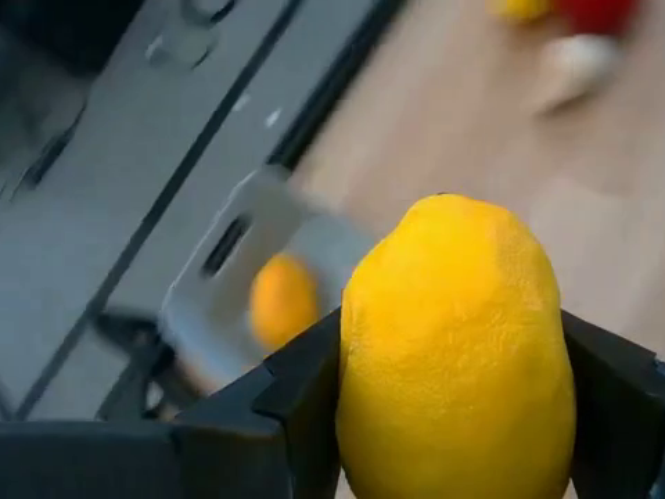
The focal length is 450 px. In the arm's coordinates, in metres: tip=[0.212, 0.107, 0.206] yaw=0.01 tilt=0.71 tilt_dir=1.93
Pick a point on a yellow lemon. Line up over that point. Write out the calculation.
Yellow lemon: pixel (452, 348)
Spot straight below the gripper: (441, 332)
Offset right in the picture ≈ 0.009 m
Offset up in the picture ≈ -0.007 m
Picture right, in the arm's axes = (cos(yaw), sin(yaw)) = (cos(0.01), sin(0.01)) = (1.000, 0.010)
Picture up, in the arm's axes = (-sin(yaw), cos(yaw)) = (-0.010, 1.000)
Move = offset right · picture right + offset up · picture up = 0.009 · (1.000, 0.010) + (-0.007) · (-0.010, 1.000) = (0.009, -0.007) m
New position = tip + move = (0.212, 0.107) + (0.009, -0.007) = (0.221, 0.100) m
Distance to move = √(0.009² + (-0.007)²) = 0.011 m
Lined up before moving (within 0.02 m)? 0.011 < 0.02, so yes
